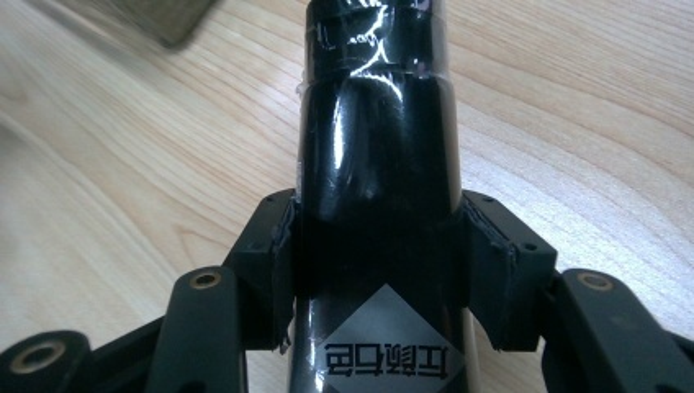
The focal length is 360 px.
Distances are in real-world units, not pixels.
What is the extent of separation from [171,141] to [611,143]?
184mm

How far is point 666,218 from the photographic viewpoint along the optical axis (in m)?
0.12

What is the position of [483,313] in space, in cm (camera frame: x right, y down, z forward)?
(3.2, 2.7, 8.1)

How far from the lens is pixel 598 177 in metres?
0.12

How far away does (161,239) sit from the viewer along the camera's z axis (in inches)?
6.28

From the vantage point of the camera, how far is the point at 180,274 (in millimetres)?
153

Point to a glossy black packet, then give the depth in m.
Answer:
[377,123], 0.081 m

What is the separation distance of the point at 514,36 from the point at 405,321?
0.408ft

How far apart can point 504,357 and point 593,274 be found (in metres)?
0.06

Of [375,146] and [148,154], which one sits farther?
[148,154]

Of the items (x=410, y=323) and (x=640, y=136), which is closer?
(x=410, y=323)

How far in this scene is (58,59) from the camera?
206 mm

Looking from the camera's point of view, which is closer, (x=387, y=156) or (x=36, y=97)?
(x=387, y=156)

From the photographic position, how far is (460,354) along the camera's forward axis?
8.0 centimetres

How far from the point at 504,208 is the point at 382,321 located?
0.136ft

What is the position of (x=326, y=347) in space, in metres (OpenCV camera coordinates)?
(-0.004, 0.034, 0.079)

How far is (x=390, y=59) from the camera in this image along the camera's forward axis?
0.271ft

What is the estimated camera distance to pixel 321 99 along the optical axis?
0.283 ft
